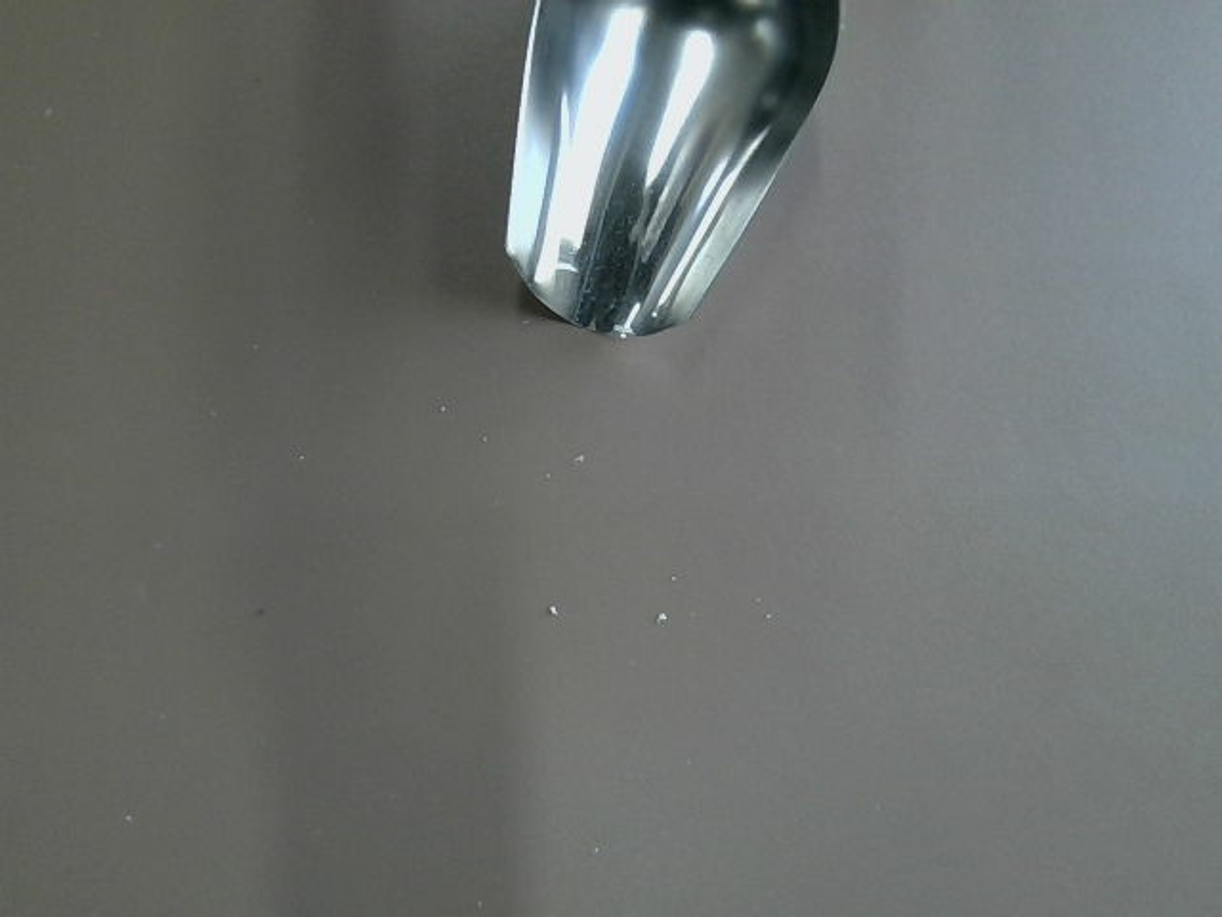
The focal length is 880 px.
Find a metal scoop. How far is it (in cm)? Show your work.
Location: (663, 106)
Opposite edges: (516, 146), (776, 173)
Apparent size = sqrt((776 - 516)^2 + (173 - 146)^2) = 261 px
True size: about 8.9 cm
Distance = focal length * true size / apparent size = 880 * 8.9 / 261 = 30.0 cm
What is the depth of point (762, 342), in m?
0.32
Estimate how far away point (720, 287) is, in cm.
32.0
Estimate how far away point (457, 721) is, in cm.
32.0
